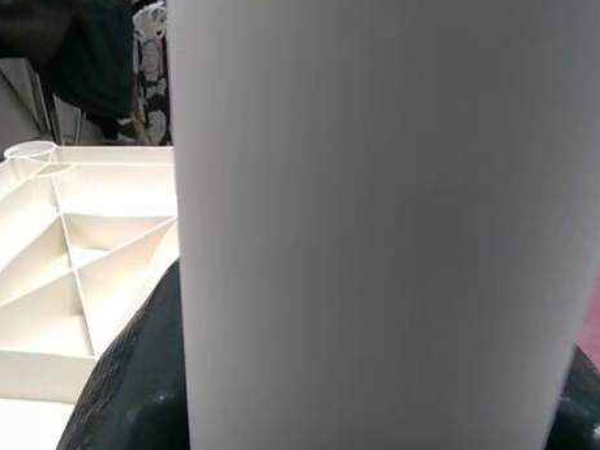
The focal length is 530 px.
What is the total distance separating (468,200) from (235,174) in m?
0.02

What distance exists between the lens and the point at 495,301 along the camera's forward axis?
0.05 metres

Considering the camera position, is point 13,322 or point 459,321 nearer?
point 459,321

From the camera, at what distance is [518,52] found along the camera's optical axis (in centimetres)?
4.1

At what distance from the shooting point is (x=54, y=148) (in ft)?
1.65

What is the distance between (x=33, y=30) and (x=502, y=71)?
0.93m

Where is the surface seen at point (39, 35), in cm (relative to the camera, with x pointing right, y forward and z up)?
(-42.1, 80.9, 30.6)

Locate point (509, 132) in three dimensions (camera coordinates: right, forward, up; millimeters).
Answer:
(17, 44, 8)

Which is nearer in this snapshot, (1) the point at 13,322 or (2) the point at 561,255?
(2) the point at 561,255

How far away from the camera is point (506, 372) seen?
0.06 metres

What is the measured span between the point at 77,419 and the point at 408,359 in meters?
0.04

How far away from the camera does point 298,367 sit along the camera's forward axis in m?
0.05

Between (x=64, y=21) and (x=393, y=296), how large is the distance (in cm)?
94.2

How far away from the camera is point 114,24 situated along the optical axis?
37.35 inches

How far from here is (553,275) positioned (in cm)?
5.2

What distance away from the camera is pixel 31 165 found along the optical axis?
49.4 cm

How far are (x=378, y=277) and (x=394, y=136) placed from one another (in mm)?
13

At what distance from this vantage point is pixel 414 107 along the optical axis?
43 millimetres

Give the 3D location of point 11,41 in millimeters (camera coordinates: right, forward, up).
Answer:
(-461, 795, 294)
